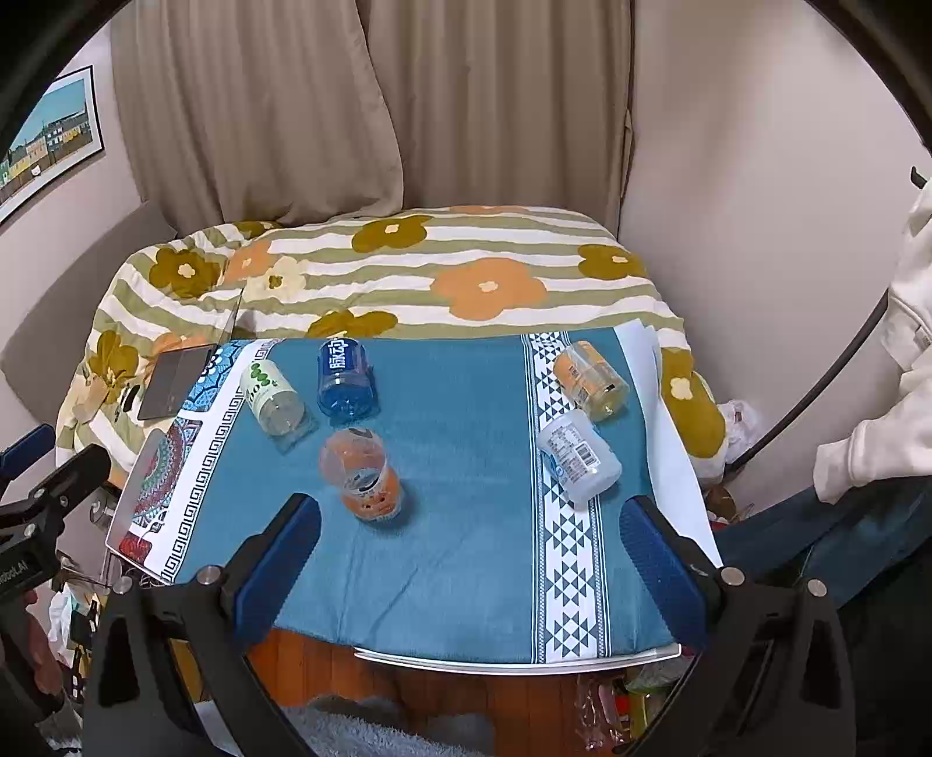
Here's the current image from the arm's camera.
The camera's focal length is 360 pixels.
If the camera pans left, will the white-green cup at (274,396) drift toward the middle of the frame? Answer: Yes.
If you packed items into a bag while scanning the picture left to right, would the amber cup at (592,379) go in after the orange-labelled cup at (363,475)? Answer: Yes.
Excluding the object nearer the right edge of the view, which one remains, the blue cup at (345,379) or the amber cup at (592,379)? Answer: The blue cup.
